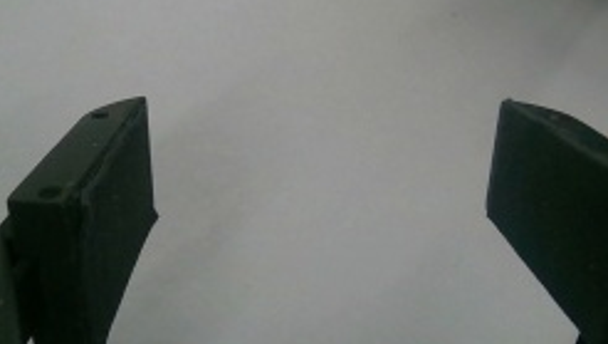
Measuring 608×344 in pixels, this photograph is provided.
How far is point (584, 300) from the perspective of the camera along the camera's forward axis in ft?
0.279

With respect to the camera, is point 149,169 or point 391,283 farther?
point 391,283

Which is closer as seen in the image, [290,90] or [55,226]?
[55,226]

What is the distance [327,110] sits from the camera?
207 millimetres

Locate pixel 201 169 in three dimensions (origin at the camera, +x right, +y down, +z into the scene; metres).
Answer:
(-0.034, -0.001, 0.175)

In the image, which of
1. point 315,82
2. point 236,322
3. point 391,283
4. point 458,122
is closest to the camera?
point 236,322

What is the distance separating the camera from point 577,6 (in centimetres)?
31.1

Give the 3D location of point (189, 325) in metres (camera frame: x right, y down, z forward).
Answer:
(-0.033, 0.044, 0.155)

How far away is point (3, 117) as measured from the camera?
0.509 ft

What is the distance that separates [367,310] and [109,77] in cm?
11.5

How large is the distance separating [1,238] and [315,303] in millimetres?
117

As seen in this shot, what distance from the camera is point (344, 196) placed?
0.194 m

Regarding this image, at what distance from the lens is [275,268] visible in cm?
17.2

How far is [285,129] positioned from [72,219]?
0.429ft

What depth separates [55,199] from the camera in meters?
0.067

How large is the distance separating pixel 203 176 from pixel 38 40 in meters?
0.071

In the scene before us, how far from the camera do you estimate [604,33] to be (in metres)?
0.311

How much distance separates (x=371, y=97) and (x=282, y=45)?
0.042m

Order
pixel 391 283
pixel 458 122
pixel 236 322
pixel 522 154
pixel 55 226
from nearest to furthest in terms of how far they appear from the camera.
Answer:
pixel 55 226 < pixel 522 154 < pixel 236 322 < pixel 391 283 < pixel 458 122

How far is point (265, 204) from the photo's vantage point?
0.591 ft

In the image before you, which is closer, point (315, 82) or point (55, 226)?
point (55, 226)

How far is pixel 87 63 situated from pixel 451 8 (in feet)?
0.578

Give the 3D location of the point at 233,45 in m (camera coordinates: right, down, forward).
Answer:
(-0.027, -0.048, 0.201)
